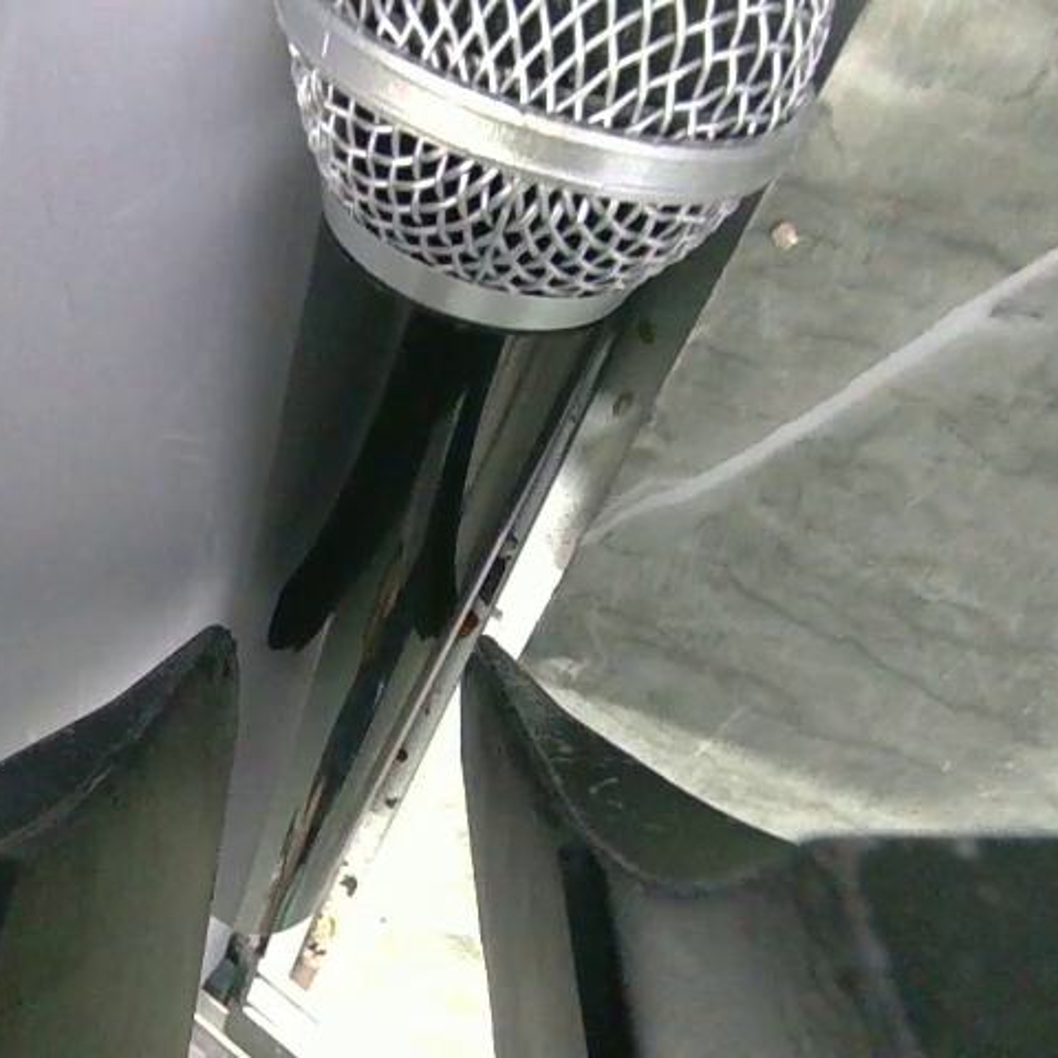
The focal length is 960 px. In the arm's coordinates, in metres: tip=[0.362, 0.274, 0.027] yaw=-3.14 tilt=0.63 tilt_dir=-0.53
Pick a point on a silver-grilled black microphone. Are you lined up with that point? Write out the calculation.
Silver-grilled black microphone: at (545, 133)
Going straight down, the gripper lands at: (351, 646)
Error right in the picture ≈ 0.034 m
Error up in the picture ≈ 0.082 m
Picture right, in the arm's axes = (cos(yaw), sin(yaw)) = (cos(-3.14), sin(-3.14)) = (-1.000, -0.002)
Picture up, in the arm's axes = (-sin(yaw), cos(yaw)) = (0.002, -1.000)
Move = error right × picture right + error up × picture up = 0.034 × (-1.000, -0.002) + 0.082 × (0.002, -1.000) = (-0.034, -0.082) m
Target = tip + move = (0.362, 0.274) + (-0.034, -0.082) = (0.328, 0.192) m
Distance to move = √((-0.034)² + (-0.082)²) = 0.089 m
Lined up (within 0.02 m)? 0.089 ≥ 0.02, so no
